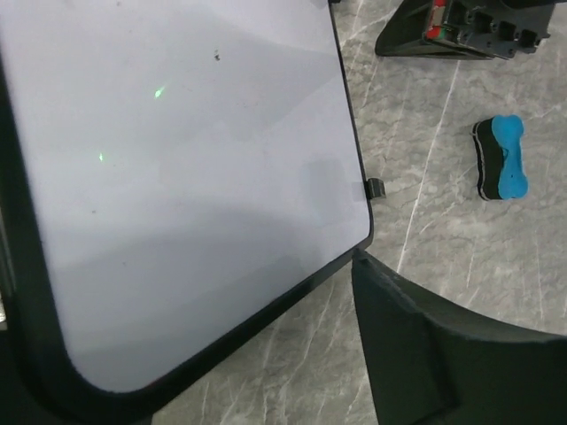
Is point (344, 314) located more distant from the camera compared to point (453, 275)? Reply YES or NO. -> NO
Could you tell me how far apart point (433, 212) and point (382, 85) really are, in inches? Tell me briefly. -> Straight line: 4.4 inches.
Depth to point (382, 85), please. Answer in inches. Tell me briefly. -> Roughly 10.8 inches from the viewpoint.
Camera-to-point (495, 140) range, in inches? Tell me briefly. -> Its depth is about 11.5 inches.
